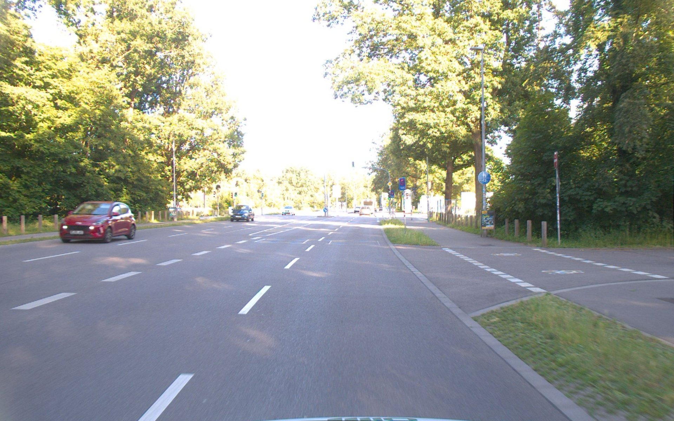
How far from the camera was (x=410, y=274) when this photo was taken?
1326 cm

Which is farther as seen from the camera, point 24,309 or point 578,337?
point 24,309

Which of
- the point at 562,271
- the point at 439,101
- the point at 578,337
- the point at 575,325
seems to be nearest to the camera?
the point at 578,337

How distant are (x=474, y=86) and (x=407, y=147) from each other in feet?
23.7

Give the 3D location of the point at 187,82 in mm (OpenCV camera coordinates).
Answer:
(-15601, -11904, 56923)

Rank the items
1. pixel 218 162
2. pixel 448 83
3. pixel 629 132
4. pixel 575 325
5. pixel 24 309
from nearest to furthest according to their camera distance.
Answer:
1. pixel 575 325
2. pixel 24 309
3. pixel 629 132
4. pixel 448 83
5. pixel 218 162

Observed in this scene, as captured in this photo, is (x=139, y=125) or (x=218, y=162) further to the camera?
(x=218, y=162)

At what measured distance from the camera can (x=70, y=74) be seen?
114ft

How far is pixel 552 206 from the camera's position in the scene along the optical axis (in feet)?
77.1

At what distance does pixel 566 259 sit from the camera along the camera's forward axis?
16.0 meters

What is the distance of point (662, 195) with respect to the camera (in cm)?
2225

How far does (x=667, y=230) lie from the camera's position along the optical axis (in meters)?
20.2

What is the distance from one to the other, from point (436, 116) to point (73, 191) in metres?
26.1

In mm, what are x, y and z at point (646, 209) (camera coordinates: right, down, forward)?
(13110, 102, 24488)

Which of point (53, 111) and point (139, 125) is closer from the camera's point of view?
point (53, 111)

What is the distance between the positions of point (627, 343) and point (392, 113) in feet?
120

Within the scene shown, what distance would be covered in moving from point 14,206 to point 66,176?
20.9ft

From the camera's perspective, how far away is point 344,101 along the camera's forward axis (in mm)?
39979

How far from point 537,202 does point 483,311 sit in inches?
606

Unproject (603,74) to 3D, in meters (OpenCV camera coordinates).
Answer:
(10.67, -5.18, 23.15)

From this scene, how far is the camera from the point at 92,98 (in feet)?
131

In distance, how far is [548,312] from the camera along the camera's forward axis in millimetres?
7690

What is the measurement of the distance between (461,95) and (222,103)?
23.2m
